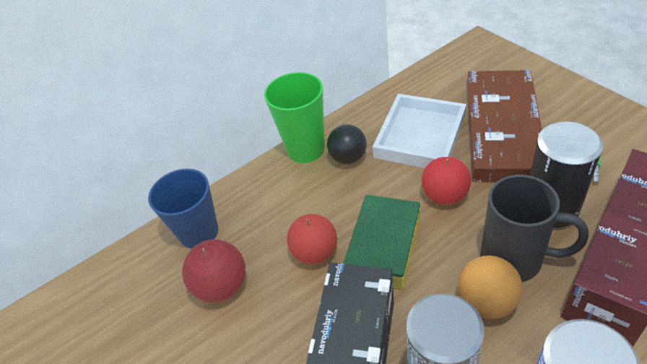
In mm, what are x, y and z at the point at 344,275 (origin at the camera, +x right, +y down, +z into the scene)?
(22, 99, 572)

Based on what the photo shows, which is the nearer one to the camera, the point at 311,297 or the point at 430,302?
the point at 430,302

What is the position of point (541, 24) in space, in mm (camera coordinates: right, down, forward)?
(851, -615, 2115)

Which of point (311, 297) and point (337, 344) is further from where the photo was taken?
point (311, 297)

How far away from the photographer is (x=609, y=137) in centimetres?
75.1

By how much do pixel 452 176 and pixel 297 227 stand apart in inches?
7.93

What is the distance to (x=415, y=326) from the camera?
1.544 feet

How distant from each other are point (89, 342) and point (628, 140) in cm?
74.3

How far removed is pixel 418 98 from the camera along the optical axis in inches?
32.45

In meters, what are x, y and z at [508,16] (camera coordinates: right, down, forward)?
(0.743, -0.662, 2.177)

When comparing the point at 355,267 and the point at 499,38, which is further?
the point at 499,38

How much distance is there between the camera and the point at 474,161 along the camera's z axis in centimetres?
71.7

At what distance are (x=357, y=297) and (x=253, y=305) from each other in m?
0.154

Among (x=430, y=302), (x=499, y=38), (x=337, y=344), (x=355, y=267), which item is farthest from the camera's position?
(x=499, y=38)

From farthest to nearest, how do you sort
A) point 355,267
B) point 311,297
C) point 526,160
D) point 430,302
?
point 526,160 → point 311,297 → point 355,267 → point 430,302

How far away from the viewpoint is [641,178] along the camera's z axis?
0.610m

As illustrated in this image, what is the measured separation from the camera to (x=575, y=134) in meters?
0.597

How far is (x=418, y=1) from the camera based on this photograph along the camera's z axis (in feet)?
7.688

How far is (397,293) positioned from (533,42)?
171.1 centimetres

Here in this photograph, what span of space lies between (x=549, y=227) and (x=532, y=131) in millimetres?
223

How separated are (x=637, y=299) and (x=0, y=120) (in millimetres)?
871

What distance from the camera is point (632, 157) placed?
24.87 inches

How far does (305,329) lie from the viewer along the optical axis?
0.616 metres
